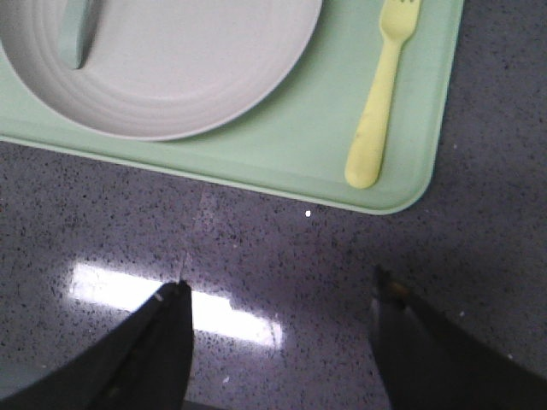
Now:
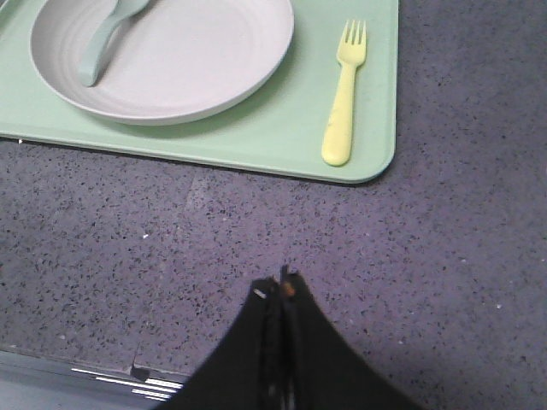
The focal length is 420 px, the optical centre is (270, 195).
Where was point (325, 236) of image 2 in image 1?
[340, 270]
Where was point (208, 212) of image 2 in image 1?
[218, 236]
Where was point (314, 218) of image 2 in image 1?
[330, 249]
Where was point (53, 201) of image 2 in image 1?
[57, 216]
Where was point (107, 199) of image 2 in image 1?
[112, 216]
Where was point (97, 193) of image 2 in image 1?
[101, 208]
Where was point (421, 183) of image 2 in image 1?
[456, 210]
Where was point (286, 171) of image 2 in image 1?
[303, 197]
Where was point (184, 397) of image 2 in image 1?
on the gripper
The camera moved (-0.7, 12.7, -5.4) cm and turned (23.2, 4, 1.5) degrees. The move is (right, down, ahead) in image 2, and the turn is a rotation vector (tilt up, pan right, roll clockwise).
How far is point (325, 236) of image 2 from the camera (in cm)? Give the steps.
In image 1: (340, 270)
Lens distortion: small
With the camera's turn undone = (340, 270) rotated by (-23.2, -4, -1.5) degrees = (324, 467)
Shift in y = 467 - 236 = 231 px
Pixels from centre = 467 - 195 = 272 px
Depth = (focal length · move down - pixels from centre · move ahead) / shift = (420 · 12.7 - 272 · (-5.4)) / 231 = (5334 - (-1468.8)) / 231 = 6802.8 / 231 = 29.4 cm
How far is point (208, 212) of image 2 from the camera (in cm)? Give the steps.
In image 1: (218, 236)
Lens distortion: small
With the camera's turn undone = (218, 236) rotated by (-23.2, -4, -1.5) degrees = (182, 430)
Shift in y = 430 - 212 = 218 px
Pixels from centre = 430 - 195 = 235 px
Depth = (focal length · move down - pixels from centre · move ahead) / shift = (420 · 12.7 - 235 · (-5.4)) / 218 = (5334 - (-1269)) / 218 = 6603 / 218 = 30.3 cm
